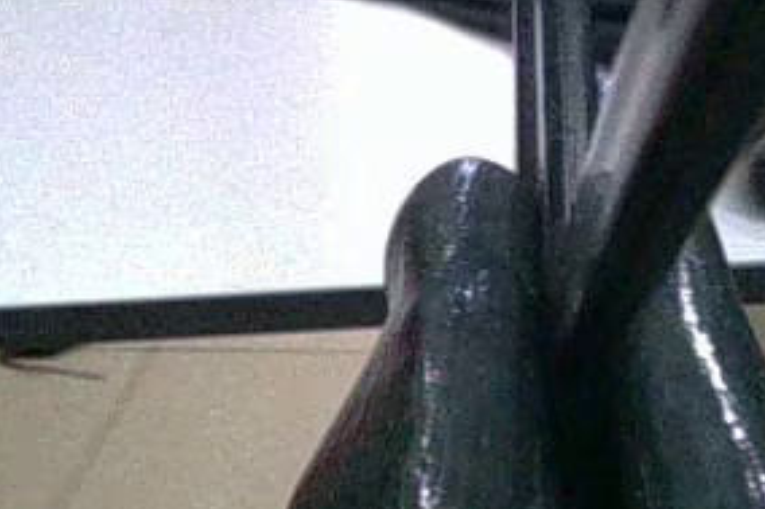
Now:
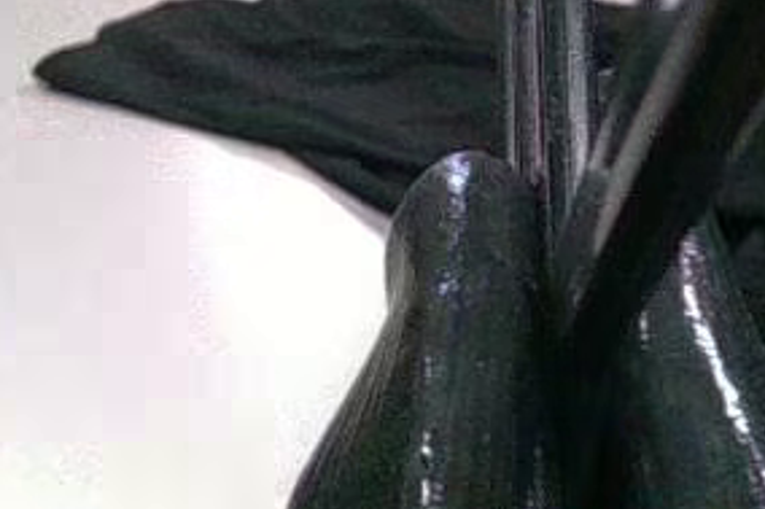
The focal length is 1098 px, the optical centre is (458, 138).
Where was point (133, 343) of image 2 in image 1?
[292, 94]
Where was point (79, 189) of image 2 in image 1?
[254, 27]
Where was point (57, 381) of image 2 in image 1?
[248, 110]
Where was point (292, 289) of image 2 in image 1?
[391, 67]
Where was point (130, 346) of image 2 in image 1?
[290, 95]
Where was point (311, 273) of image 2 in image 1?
[404, 59]
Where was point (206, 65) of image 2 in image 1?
out of view
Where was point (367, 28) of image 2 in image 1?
out of view
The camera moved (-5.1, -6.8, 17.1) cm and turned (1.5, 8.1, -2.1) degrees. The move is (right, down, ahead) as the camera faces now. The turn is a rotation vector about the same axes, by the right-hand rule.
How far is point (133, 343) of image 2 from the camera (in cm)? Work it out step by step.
Match in image 1: (292, 94)
Lens distortion: small
With the camera's turn undone = (292, 94) rotated by (-1.5, -8.1, 2.1) degrees = (130, 113)
Shift in y = 113 - 343 = -230 px
Pixels from centre = 113 - 138 = -25 px
Depth = (focal length · move down - pixels from centre · move ahead) / shift = (1098 · (-6.8) - (-25) · 17.1) / (-230) = (-7466.4 - (-427.5)) / (-230) = -7038.9 / (-230) = 30.6 cm
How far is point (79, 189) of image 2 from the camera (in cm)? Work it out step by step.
Match in image 1: (254, 27)
Lens distortion: small
With the camera's turn undone = (254, 27) rotated by (-1.5, -8.1, 2.1) degrees = (93, 42)
Shift in y = 42 - 189 = -147 px
Pixels from centre = 42 - 138 = -96 px
Depth = (focal length · move down - pixels from centre · move ahead) / shift = (1098 · (-6.8) - (-96) · 17.1) / (-147) = (-7466.4 - (-1641.6)) / (-147) = -5824.8 / (-147) = 39.6 cm
